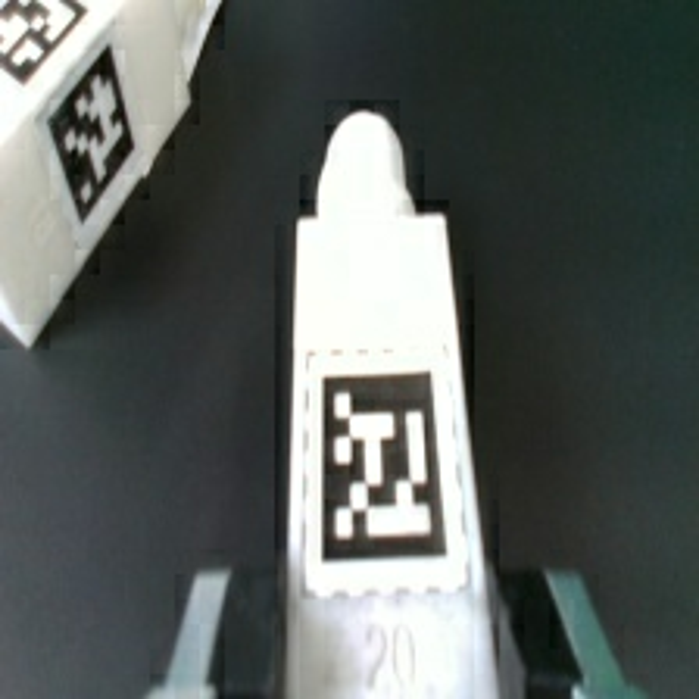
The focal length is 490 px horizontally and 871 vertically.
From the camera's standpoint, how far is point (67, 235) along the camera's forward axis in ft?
0.412

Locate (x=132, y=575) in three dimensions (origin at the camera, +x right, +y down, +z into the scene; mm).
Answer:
(-47, 28, 104)

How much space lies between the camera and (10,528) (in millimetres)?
107

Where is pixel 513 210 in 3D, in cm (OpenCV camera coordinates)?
(4.6, -2.2, 14.4)

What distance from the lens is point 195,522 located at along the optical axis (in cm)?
10.9

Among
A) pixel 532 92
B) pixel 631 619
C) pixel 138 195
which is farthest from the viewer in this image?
pixel 532 92

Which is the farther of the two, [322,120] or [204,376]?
[322,120]

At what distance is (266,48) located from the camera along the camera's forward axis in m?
0.167

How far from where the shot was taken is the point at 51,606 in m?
0.102

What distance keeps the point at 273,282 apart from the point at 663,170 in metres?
0.120

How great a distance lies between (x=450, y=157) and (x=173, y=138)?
85mm

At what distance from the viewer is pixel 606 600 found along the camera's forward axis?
10.6 centimetres

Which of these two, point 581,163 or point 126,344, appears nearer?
point 126,344

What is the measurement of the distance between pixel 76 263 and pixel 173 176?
29 mm

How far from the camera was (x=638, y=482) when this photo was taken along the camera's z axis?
4.54 inches

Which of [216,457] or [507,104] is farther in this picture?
[507,104]

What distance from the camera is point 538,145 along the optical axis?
0.154 meters

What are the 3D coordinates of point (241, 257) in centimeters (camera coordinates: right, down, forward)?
(-3.1, -1.3, 13.5)

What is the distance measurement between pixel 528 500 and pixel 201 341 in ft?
0.270

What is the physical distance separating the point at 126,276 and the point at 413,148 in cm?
8.5

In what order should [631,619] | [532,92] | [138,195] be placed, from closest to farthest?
1. [631,619]
2. [138,195]
3. [532,92]

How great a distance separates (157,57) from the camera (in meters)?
0.140

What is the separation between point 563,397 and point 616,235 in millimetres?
39
